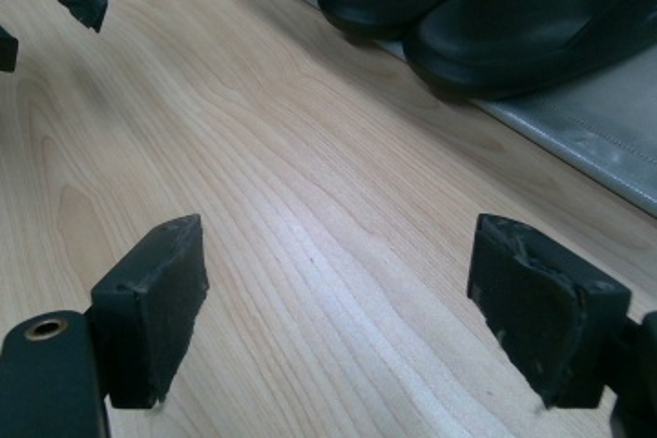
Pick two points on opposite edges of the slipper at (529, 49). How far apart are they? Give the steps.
Physical size ~ 15.1 cm
Edges: (404, 49), (643, 49)
Size in the image = 643 - 404 = 239 px
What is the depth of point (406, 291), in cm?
18.6
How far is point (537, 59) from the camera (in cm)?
21.8
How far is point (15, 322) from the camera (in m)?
0.200
